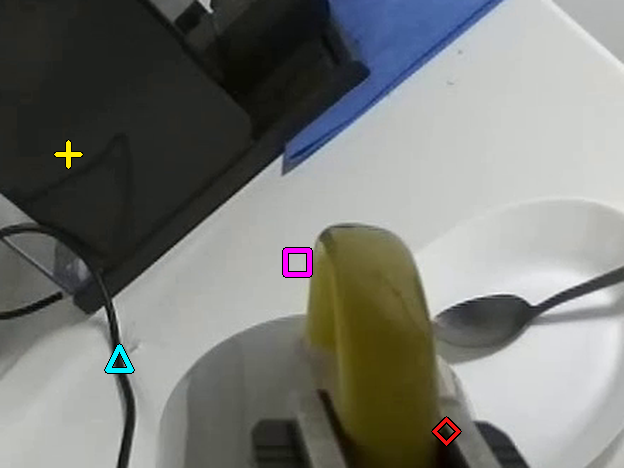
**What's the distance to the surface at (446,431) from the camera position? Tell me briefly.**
Close to 6.1 in.

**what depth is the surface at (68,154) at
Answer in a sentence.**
The depth is 29.2 in.

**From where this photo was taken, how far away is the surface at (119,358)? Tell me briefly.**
Depth: 28.6 in.

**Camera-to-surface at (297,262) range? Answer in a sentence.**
It's roughly 25.7 in from the lens.

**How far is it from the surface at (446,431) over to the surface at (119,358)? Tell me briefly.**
Best guess: 23.6 in.

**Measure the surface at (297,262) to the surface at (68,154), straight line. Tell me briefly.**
8.5 in or so.

